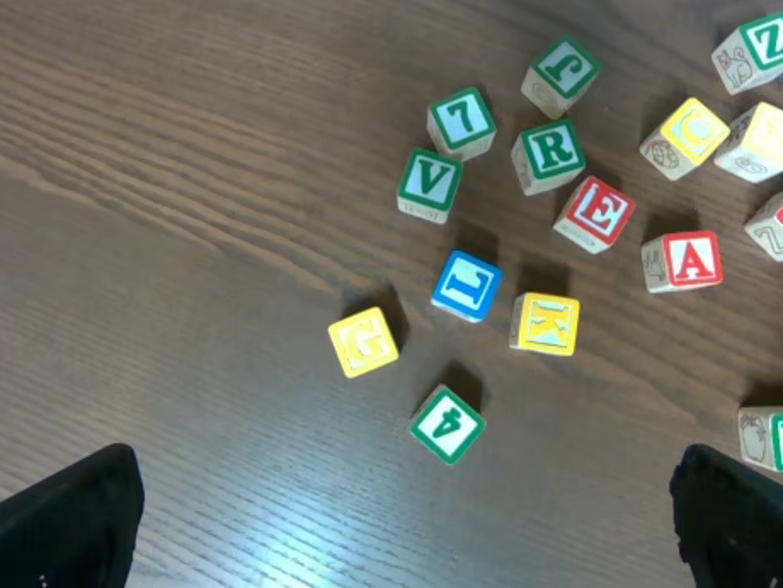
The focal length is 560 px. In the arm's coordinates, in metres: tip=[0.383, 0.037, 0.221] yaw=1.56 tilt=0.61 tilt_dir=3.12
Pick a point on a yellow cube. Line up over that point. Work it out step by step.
Yellow cube: at (361, 340)
Where the gripper would land: (397, 399)
Offset right in the image ~ -0.019 m
Offset up in the image ~ 0.033 m
Image right, in the arm's axes = (cos(yaw), sin(yaw)) = (cos(1.56), sin(1.56)) = (0.011, 1.000)
Image up, in the arm's axes = (-sin(yaw), cos(yaw)) = (-1.000, 0.011)
Move = offset right * image right + offset up * image up = -0.019 * (0.011, 1.000) + 0.033 * (-1.000, 0.011) = (-0.033, -0.019) m
New position = tip + move = (0.383, 0.037) + (-0.033, -0.019) = (0.350, 0.018) m
Distance to move = sqrt((-0.033)**2 + (-0.019)**2) = 0.038 m
Lined up to begin with (within 0.02 m)? 0.038 >= 0.02, so no
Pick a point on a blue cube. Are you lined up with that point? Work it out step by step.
Blue cube: at (468, 287)
Where the gripper would land: (397, 399)
Offset right in the image ~ 0.037 m
Offset up in the image ~ 0.061 m
Image right, in the arm's axes = (cos(yaw), sin(yaw)) = (cos(1.56), sin(1.56)) = (0.011, 1.000)
Image up, in the arm's axes = (-sin(yaw), cos(yaw)) = (-1.000, 0.011)
Move = offset right * image right + offset up * image up = 0.037 * (0.011, 1.000) + 0.061 * (-1.000, 0.011) = (-0.061, 0.038) m
New position = tip + move = (0.383, 0.037) + (-0.061, 0.038) = (0.322, 0.075) m
Distance to move = sqrt((-0.061)**2 + 0.038**2) = 0.072 m
Lined up (within 0.02 m)? 0.072 >= 0.02, so no
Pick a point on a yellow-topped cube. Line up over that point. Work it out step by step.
Yellow-topped cube: at (680, 145)
Where the gripper would land: (397, 399)
Offset right in the image ~ 0.155 m
Offset up in the image ~ 0.142 m
Image right, in the arm's axes = (cos(yaw), sin(yaw)) = (cos(1.56), sin(1.56)) = (0.011, 1.000)
Image up, in the arm's axes = (-sin(yaw), cos(yaw)) = (-1.000, 0.011)
Move = offset right * image right + offset up * image up = 0.155 * (0.011, 1.000) + 0.142 * (-1.000, 0.011) = (-0.140, 0.157) m
New position = tip + move = (0.383, 0.037) + (-0.140, 0.157) = (0.243, 0.194) m
Distance to move = sqrt((-0.140)**2 + 0.157**2) = 0.210 m
Lined up to begin with (within 0.02 m)? 0.210 >= 0.02, so no
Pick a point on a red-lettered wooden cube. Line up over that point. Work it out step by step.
Red-lettered wooden cube: at (596, 212)
Where the gripper would land: (397, 399)
Offset right in the image ~ 0.107 m
Offset up in the image ~ 0.103 m
Image right, in the arm's axes = (cos(yaw), sin(yaw)) = (cos(1.56), sin(1.56)) = (0.011, 1.000)
Image up, in the arm's axes = (-sin(yaw), cos(yaw)) = (-1.000, 0.011)
Move = offset right * image right + offset up * image up = 0.107 * (0.011, 1.000) + 0.103 * (-1.000, 0.011) = (-0.102, 0.108) m
New position = tip + move = (0.383, 0.037) + (-0.102, 0.108) = (0.281, 0.145) m
Distance to move = sqrt((-0.102)**2 + 0.108**2) = 0.149 m
Lined up to begin with (within 0.02 m)? 0.149 >= 0.02, so no
